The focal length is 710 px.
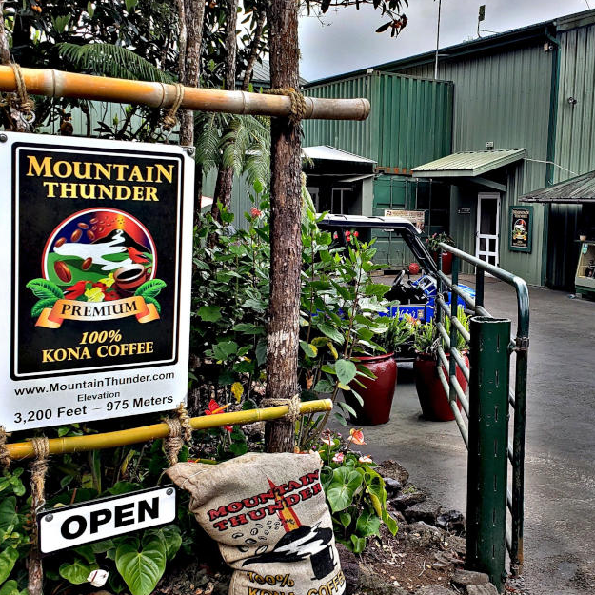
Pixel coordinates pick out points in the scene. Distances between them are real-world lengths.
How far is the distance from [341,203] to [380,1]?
493 inches

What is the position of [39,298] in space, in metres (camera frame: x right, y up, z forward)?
(-0.86, 0.00, 2.38)

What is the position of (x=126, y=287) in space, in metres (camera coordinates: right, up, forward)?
(-0.62, 0.03, 2.56)

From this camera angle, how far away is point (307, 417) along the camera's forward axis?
11.6 ft

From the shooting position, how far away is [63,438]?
2.52 metres

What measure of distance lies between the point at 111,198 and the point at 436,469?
3487mm

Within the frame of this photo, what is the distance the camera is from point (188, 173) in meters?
2.64

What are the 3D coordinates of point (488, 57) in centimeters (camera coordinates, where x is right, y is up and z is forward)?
(519, 650, 1912)

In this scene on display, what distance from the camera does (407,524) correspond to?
385 centimetres

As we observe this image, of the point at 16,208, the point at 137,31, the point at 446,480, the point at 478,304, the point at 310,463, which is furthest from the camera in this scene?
the point at 137,31

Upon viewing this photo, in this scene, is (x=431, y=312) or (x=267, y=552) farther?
(x=431, y=312)

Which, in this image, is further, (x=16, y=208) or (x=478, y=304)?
(x=478, y=304)

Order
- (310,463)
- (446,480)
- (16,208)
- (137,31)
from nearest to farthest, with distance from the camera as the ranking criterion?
1. (16,208)
2. (310,463)
3. (446,480)
4. (137,31)

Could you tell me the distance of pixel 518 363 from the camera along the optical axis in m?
3.18

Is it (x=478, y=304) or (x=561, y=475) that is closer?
(x=478, y=304)

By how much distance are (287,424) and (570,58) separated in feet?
54.0

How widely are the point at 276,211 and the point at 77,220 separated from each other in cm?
83

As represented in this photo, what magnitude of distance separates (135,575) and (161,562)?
107 mm

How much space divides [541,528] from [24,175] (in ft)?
11.3

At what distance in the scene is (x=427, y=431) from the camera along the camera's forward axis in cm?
607

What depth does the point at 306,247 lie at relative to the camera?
3.66 m

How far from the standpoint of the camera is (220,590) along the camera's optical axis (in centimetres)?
284

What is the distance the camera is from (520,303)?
10.2 ft
